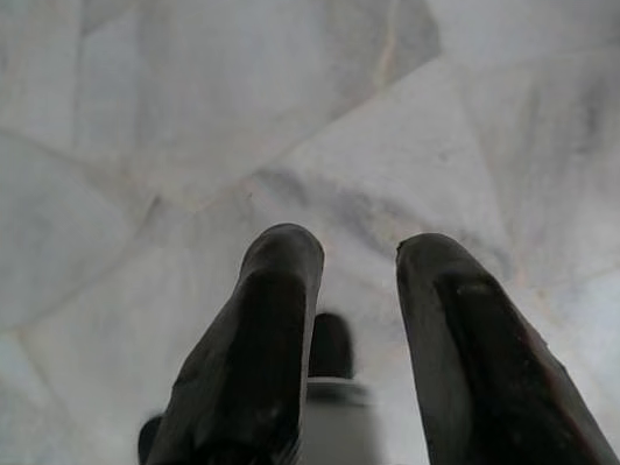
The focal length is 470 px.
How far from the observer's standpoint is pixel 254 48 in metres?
0.702

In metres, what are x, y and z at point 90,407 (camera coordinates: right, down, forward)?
(-0.308, 0.245, 0.672)

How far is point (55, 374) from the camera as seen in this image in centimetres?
68.0

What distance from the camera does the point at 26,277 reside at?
69.7 cm

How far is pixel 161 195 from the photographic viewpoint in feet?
2.272

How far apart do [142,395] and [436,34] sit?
66.7cm

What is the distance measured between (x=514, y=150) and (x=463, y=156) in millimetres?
73

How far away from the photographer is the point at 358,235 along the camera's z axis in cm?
66.1

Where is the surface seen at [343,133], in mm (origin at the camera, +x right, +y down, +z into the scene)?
(47, -143, 676)

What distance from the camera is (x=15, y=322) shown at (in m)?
0.692

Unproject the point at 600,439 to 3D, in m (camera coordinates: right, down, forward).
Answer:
(0.038, 0.027, 0.060)

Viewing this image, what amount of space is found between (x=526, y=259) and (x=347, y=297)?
25.1cm

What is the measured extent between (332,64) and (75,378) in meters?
0.582

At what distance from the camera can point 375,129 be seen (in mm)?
673

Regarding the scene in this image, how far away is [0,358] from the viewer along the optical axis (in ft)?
2.259

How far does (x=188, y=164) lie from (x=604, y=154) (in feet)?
1.949

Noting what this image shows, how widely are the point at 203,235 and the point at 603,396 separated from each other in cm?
58.8

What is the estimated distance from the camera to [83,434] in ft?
2.198
